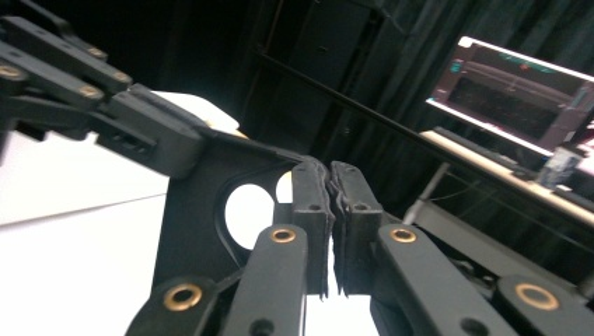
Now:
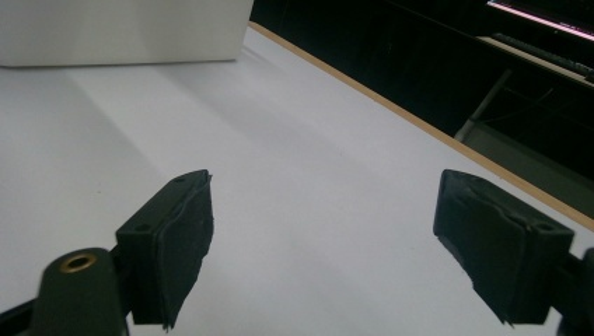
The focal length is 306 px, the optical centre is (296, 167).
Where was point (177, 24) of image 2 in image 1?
hidden
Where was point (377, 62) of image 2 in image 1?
[335, 144]
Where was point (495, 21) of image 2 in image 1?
[434, 112]
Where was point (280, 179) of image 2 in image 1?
out of view
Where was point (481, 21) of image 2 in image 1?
[423, 111]
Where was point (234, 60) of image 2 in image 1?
hidden
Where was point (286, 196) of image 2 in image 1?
out of view
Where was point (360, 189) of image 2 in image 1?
out of view
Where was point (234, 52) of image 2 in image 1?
hidden
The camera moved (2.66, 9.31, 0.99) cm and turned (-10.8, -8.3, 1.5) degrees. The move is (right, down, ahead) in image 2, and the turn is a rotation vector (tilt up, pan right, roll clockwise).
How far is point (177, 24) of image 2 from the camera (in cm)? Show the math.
In image 1: hidden, so can't triangulate
Depth by eye ≈ 33.0 cm
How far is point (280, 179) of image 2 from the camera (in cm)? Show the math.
In image 1: out of view, so can't triangulate
Depth by eye ≈ 25.4 cm
